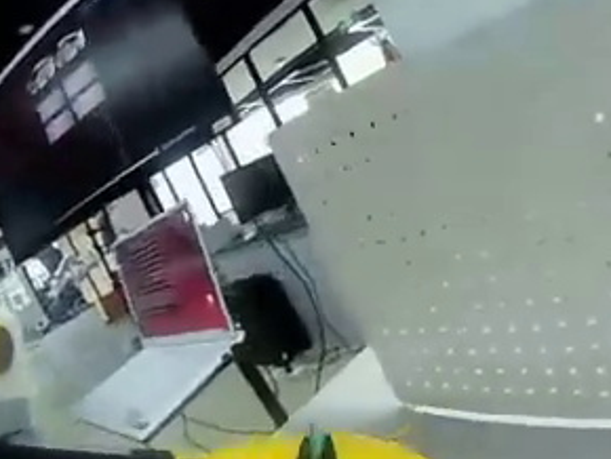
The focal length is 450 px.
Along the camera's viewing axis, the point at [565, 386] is 34.0cm out.
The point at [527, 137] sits 28.0cm from the camera.
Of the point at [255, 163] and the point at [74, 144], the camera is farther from the point at [255, 163].
